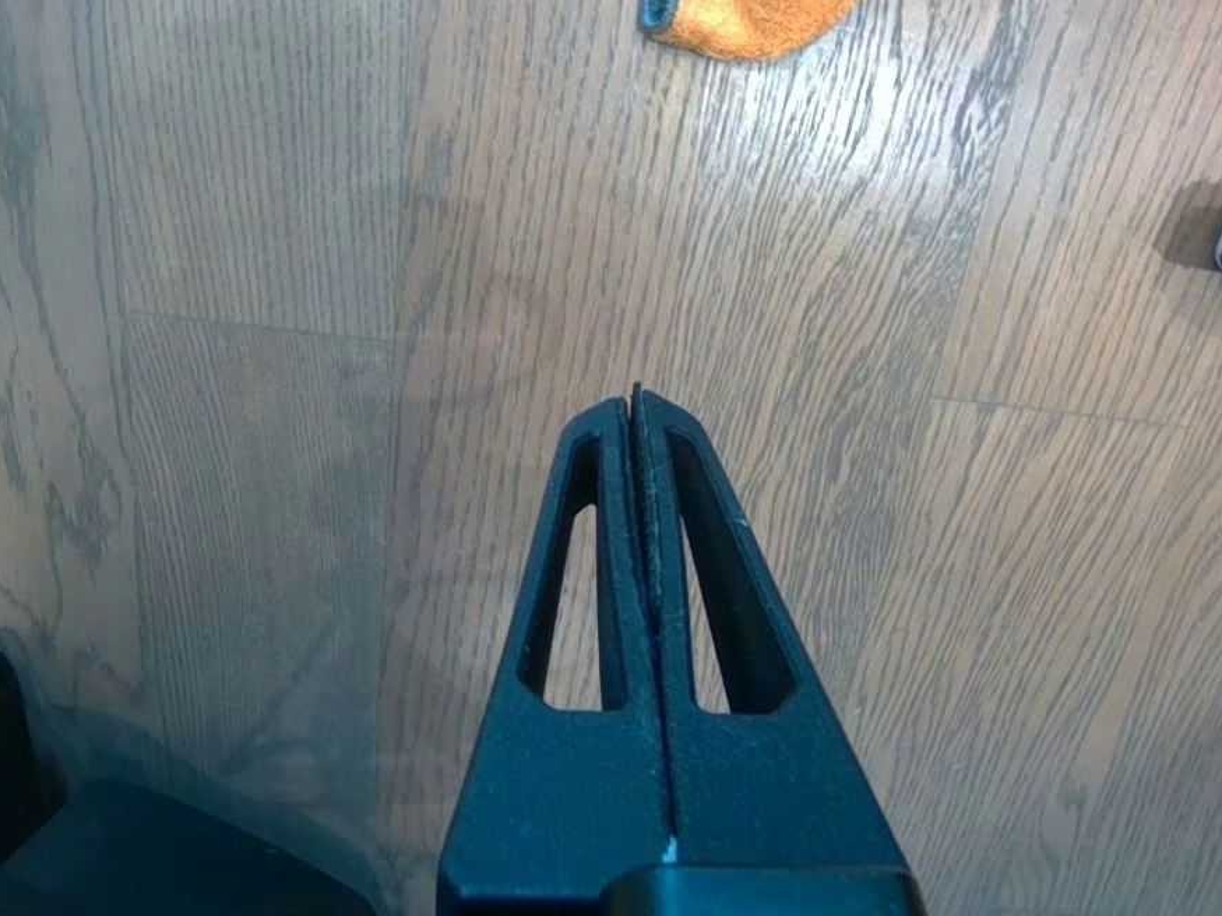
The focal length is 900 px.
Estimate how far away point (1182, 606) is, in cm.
47.3
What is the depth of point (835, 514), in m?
0.453
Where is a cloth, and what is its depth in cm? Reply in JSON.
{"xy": [757, 4], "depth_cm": 35.0}
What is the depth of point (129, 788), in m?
0.478
